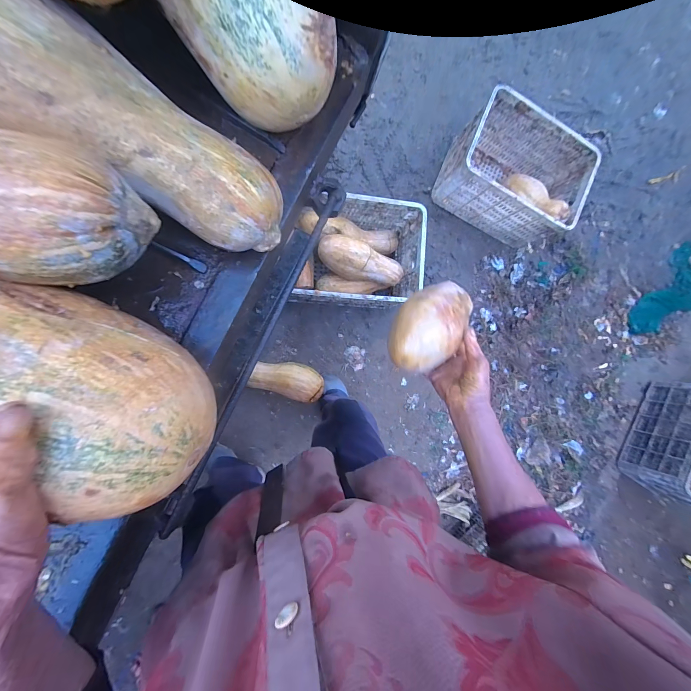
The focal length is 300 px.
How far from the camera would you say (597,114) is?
4.748 ft

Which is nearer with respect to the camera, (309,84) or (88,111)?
(88,111)

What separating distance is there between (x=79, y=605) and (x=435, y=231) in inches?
58.51

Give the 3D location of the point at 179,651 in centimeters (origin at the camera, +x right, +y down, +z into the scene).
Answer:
(-11.7, 21.6, 21.5)

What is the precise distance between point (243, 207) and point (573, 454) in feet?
6.088

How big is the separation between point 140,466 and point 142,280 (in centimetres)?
20.4

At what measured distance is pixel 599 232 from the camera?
156.8 centimetres

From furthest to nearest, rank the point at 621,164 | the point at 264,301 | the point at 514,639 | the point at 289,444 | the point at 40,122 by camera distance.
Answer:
the point at 621,164 > the point at 289,444 > the point at 264,301 > the point at 40,122 > the point at 514,639

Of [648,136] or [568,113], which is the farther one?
[648,136]

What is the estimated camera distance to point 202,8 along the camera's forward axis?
221mm

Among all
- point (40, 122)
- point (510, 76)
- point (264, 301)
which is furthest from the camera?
point (510, 76)

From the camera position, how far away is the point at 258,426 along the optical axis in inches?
49.61

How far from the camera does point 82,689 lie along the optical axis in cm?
22.2

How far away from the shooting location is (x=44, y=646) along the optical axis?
20.1cm

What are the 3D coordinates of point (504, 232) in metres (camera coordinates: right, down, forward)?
(0.699, -0.495, 1.339)

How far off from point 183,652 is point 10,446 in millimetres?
187

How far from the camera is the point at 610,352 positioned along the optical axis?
1.617 m

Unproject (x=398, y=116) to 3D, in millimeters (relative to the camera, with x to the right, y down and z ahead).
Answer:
(233, -1007, 1342)

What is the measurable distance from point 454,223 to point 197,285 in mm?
1365

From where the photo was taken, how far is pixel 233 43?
9.05 inches

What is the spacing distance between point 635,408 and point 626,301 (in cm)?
56.1

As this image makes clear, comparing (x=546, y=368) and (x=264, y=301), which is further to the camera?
(x=546, y=368)

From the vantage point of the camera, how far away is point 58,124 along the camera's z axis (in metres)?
0.209
